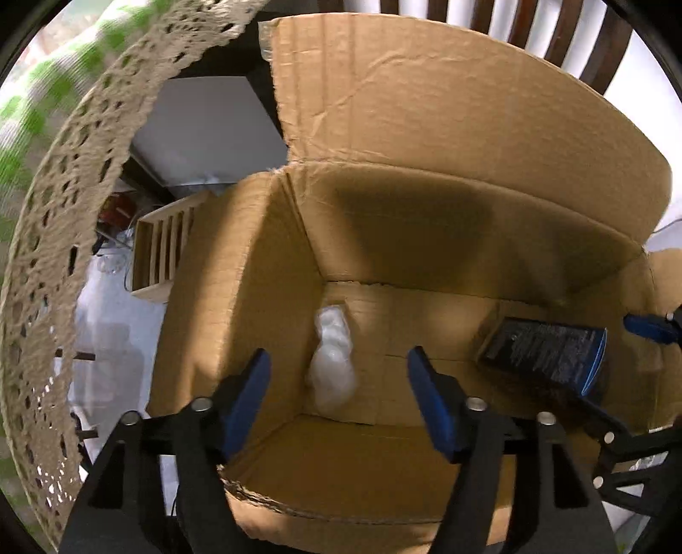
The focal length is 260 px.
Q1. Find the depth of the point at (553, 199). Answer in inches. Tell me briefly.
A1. The z-distance from the camera to the point at (553, 199) is 4.8 in.

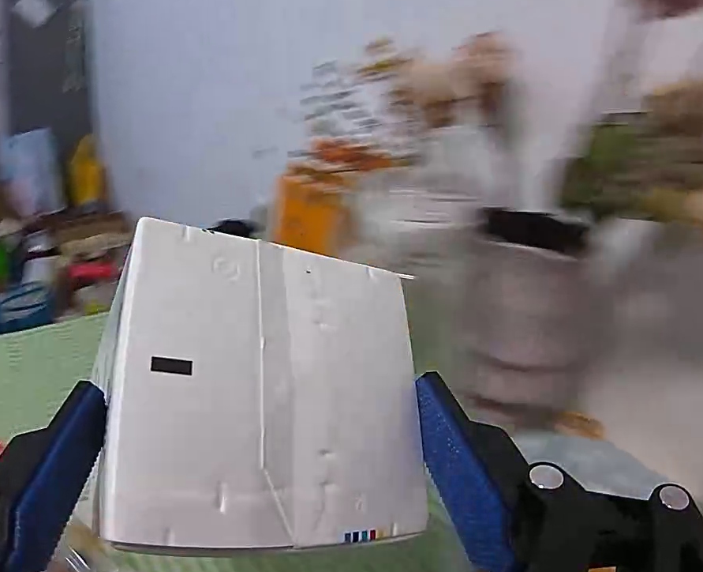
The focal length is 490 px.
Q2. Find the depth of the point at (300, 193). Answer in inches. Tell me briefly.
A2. The z-distance from the camera to the point at (300, 193) is 26.9 in.

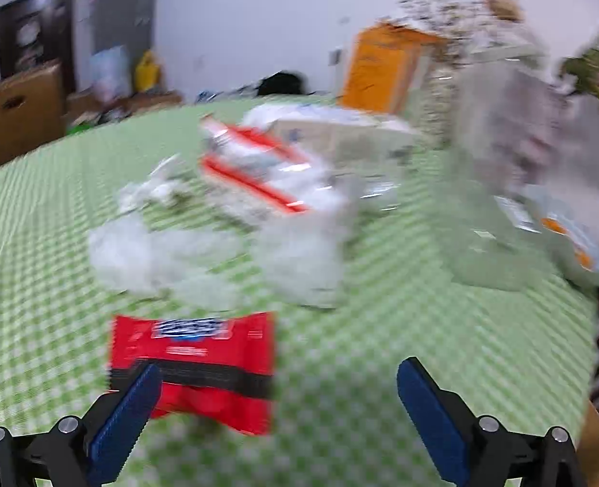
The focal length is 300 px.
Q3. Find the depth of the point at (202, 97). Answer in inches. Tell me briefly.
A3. The z-distance from the camera to the point at (202, 97) is 60.4 in.

